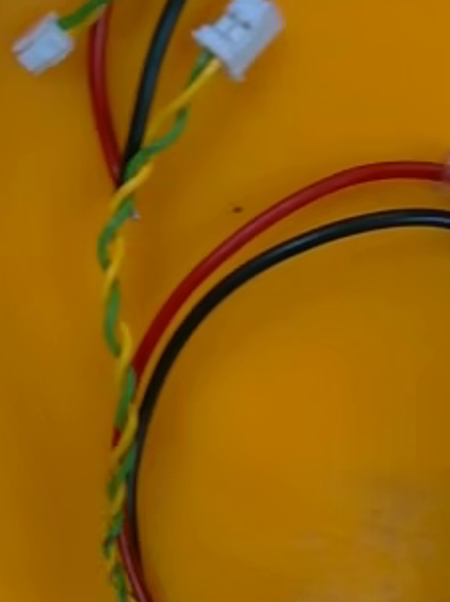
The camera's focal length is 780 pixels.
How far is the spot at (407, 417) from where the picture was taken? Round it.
10 cm

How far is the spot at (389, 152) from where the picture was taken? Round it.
9 cm

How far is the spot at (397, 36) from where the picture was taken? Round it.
9 cm

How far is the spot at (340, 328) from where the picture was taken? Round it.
10 cm

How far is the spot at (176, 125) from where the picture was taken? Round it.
9 cm

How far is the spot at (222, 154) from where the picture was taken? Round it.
9 cm

